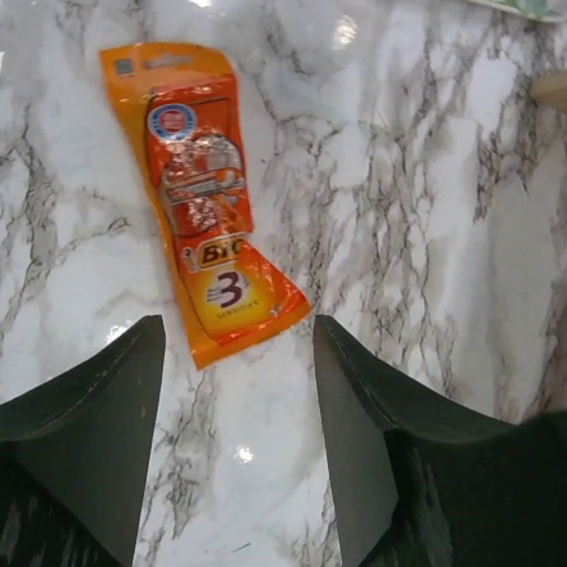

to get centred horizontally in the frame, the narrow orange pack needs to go right.
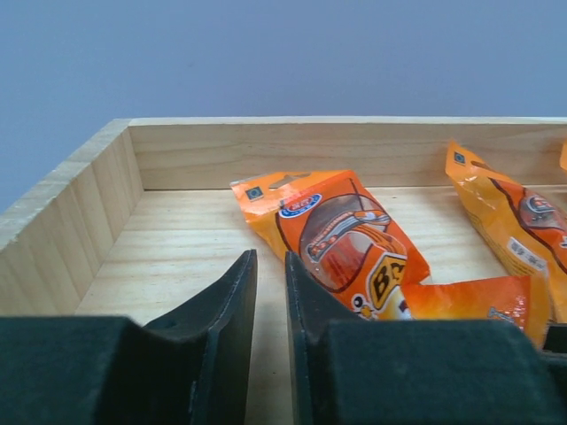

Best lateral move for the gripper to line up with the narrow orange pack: right.
